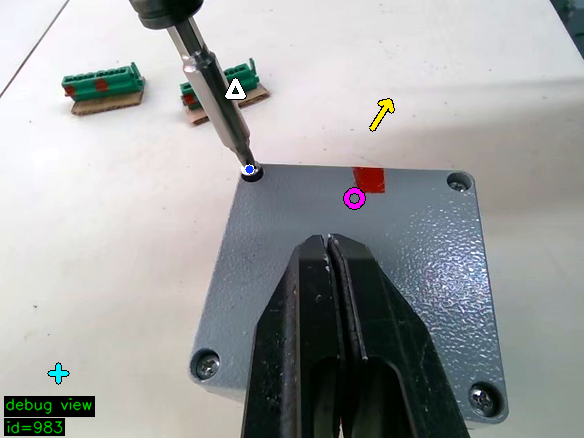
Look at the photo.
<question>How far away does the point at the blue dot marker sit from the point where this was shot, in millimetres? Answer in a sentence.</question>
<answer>The camera is 117 millimetres from the point at the blue dot marker.</answer>
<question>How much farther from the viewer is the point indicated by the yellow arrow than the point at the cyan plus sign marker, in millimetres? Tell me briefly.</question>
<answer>Close to 70 millimetres.</answer>
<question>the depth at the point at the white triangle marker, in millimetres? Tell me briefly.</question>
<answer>About 211 millimetres from the camera.</answer>
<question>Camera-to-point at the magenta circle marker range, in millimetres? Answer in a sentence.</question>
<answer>The point at the magenta circle marker sits about 111 millimetres away.</answer>
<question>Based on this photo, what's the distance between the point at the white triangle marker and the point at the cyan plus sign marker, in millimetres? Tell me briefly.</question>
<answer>My estimate is 166 millimetres.</answer>
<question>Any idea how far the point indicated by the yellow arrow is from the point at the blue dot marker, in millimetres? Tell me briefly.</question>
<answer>roughly 128 millimetres</answer>
